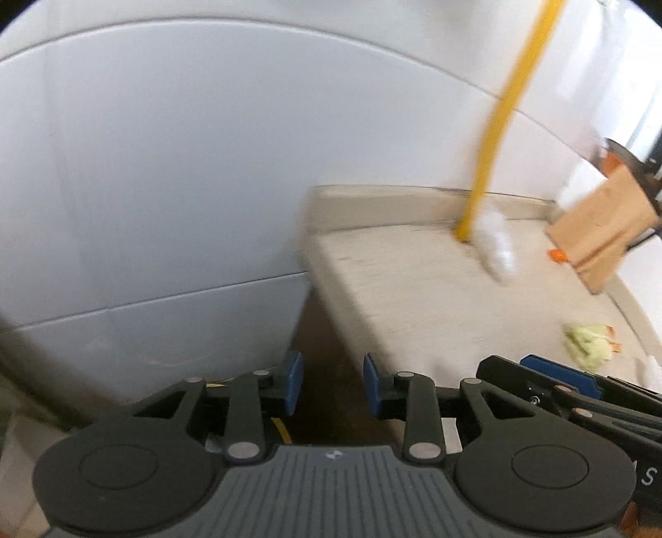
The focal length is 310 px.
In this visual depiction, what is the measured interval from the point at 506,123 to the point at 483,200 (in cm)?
9.4

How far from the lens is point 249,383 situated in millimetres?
92

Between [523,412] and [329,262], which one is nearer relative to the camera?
[523,412]

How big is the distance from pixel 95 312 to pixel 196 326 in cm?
12.1

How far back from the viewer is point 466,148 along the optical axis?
29.2 centimetres

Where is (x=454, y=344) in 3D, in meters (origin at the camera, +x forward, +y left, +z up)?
(0.233, -0.099, -0.047)

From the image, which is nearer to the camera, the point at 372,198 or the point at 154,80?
the point at 154,80

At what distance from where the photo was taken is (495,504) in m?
0.039

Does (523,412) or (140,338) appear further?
(140,338)

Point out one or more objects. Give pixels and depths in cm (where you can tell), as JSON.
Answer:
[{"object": "white tiled wall", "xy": [166, 186], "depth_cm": 19.1}, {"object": "beige counter", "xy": [406, 290], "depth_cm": 25.8}, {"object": "crumpled yellow-green scrap", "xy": [588, 346], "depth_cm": 27.5}, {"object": "brown paper bag", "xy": [604, 236]}, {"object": "clear plastic bottle", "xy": [497, 244]}, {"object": "yellow pipe", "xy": [497, 137], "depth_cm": 26.7}]

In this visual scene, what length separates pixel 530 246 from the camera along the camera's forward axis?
408 millimetres

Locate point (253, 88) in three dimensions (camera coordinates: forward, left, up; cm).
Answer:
(16.5, 5.1, 12.7)

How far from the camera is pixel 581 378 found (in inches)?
4.62

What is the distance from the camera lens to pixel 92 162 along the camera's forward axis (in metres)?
0.145

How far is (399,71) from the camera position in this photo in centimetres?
19.3

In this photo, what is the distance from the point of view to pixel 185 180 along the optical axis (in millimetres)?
195

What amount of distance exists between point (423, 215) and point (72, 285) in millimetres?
364

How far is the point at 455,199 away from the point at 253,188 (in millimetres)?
232
